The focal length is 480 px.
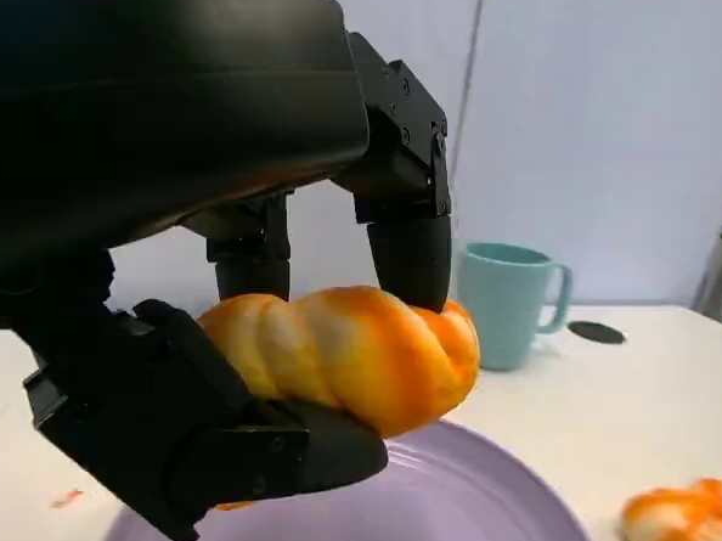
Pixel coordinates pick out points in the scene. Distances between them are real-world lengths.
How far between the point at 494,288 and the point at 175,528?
1.031 feet

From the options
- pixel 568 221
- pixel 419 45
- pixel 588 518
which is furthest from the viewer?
pixel 568 221

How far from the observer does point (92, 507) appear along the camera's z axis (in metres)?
0.236

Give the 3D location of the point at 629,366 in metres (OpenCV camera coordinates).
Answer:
(0.243, 0.088, 0.423)

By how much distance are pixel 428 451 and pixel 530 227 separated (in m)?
0.321

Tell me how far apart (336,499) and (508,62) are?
394mm

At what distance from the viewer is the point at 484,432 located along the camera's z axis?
0.316 metres

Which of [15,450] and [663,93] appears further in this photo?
[663,93]

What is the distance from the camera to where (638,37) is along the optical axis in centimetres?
44.7

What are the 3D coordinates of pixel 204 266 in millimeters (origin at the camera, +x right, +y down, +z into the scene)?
(-149, -3, 462)

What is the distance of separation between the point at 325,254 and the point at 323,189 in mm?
66

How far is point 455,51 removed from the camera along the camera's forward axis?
0.426 meters

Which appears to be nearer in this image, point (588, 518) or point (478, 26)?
point (588, 518)

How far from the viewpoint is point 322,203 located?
45.9 centimetres

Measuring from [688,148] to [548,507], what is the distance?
1.516 feet

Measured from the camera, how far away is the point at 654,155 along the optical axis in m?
0.501

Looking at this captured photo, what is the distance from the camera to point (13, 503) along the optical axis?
23.4 cm

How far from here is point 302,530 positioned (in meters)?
0.220

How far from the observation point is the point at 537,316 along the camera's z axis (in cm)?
38.5

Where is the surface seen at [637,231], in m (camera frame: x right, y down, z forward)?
(0.318, -0.045, 0.539)

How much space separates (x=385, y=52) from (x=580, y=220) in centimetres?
27.7

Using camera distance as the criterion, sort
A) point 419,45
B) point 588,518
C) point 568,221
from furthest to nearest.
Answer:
point 568,221
point 419,45
point 588,518

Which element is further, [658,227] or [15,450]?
[658,227]
